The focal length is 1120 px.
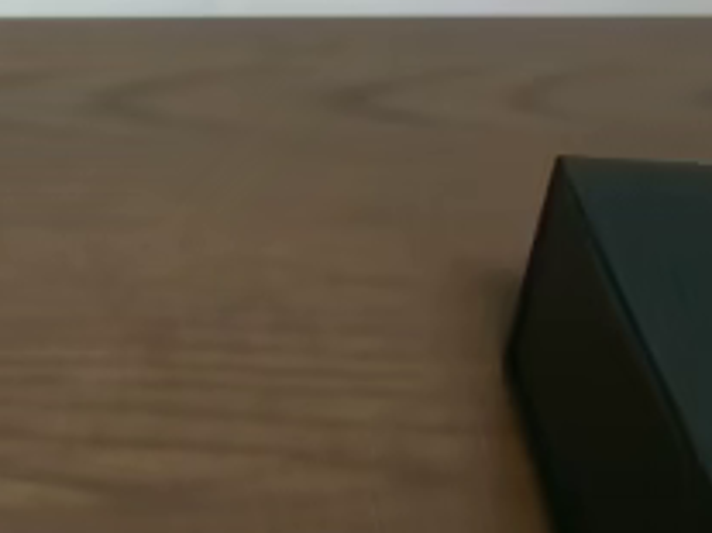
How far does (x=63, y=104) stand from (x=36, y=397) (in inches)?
7.92

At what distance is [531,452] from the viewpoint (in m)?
0.36

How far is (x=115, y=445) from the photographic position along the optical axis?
336mm

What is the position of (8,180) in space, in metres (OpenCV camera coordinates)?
(-0.145, -0.035, 0.448)

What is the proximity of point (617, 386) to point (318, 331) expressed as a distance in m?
0.13

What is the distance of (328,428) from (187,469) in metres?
0.05

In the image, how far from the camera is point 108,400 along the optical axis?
1.156 ft

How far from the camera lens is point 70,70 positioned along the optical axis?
0.53m

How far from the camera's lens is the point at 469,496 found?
34.3 cm

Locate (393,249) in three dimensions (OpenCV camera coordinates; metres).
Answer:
(0.013, -0.007, 0.443)

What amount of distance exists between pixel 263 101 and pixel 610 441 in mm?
285

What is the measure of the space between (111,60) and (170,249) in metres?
0.17

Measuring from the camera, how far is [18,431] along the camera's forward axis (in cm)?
33.5

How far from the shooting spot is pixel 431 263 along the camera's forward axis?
0.44 metres

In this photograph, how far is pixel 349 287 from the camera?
0.42m

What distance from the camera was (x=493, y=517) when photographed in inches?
13.33

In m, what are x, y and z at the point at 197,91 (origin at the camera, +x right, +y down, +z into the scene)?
(-0.077, -0.085, 0.532)

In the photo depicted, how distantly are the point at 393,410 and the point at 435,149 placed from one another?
17.4cm
